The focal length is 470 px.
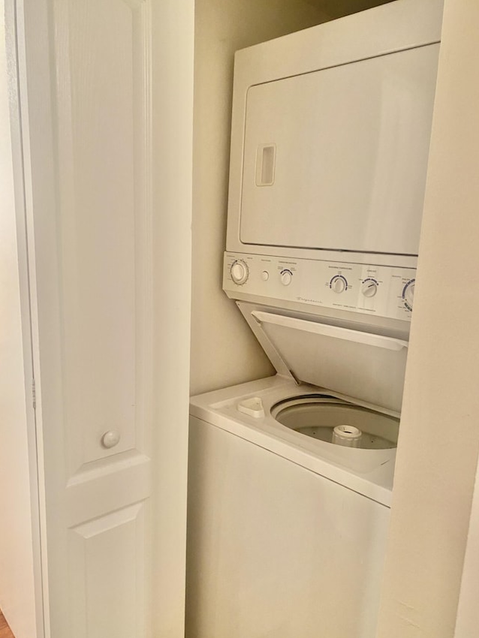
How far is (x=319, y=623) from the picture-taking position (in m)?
1.23

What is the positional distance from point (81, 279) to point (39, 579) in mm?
764

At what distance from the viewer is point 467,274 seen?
71cm

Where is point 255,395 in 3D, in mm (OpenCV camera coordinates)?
(59, 280, 1691)

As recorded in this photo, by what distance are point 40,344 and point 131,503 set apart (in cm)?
53

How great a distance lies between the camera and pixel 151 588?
4.52 feet

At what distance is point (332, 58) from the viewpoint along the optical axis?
1.30m

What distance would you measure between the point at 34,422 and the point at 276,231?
0.90m

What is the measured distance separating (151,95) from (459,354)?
0.91 meters

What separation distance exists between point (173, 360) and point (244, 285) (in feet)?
1.49

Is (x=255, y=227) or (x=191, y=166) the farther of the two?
(x=255, y=227)

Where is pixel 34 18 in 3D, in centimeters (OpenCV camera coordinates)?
(-40, -59, 91)

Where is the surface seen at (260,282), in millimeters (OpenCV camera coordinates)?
(70, -124, 1582)

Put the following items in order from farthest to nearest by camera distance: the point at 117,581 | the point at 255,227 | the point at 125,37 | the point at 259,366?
the point at 259,366
the point at 255,227
the point at 117,581
the point at 125,37

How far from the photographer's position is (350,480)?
3.73ft

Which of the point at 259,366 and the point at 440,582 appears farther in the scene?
the point at 259,366

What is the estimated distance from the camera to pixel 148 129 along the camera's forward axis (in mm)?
1134

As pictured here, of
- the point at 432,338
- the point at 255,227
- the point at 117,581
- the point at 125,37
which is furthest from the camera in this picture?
the point at 255,227

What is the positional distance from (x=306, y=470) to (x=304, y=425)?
50 centimetres

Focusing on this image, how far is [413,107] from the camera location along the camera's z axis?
1.15 m

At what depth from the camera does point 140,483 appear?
50.6 inches

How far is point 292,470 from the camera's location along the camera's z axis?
4.15ft

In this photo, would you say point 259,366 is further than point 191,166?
Yes
